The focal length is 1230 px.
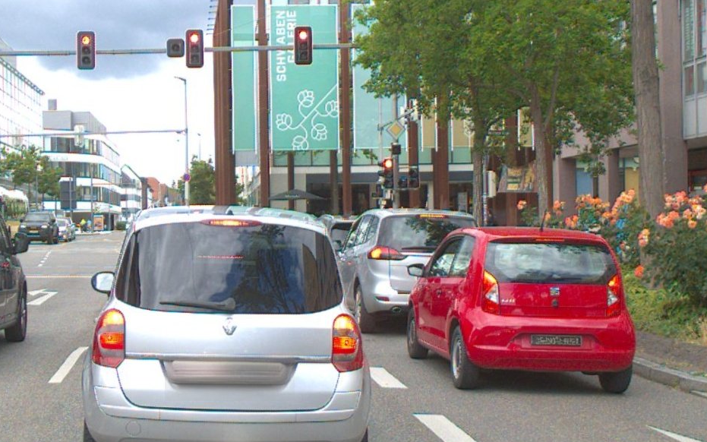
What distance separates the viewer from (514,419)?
32.3 ft

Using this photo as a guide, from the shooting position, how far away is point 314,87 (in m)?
65.1

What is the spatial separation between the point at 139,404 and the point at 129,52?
2877 cm

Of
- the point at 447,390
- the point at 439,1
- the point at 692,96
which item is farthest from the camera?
the point at 692,96

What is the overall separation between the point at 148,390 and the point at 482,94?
70.9ft

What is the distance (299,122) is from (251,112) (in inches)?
103

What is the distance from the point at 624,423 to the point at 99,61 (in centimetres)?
2643

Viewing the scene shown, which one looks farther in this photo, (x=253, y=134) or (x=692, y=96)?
(x=253, y=134)

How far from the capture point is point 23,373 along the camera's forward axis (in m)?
11.6

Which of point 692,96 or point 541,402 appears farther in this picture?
point 692,96

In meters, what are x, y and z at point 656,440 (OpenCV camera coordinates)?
(2.14, 1.49, 8.99)

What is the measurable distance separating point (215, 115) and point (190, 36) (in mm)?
44081

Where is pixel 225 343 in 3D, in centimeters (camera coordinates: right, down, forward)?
(-70, 64, 665)

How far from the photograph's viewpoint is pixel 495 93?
92.5ft

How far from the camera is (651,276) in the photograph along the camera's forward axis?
18736mm

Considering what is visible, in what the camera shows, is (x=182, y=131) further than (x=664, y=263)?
Yes

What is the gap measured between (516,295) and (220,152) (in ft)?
196

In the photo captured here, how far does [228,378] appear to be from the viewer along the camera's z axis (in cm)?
669

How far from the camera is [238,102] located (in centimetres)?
6461

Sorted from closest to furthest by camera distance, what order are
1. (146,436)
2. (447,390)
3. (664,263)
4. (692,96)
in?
(146,436)
(447,390)
(664,263)
(692,96)

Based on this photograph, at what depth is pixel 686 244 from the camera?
14.8 meters

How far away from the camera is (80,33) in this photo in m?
33.9

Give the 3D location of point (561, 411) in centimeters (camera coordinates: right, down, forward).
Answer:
(168, 148, 1022)
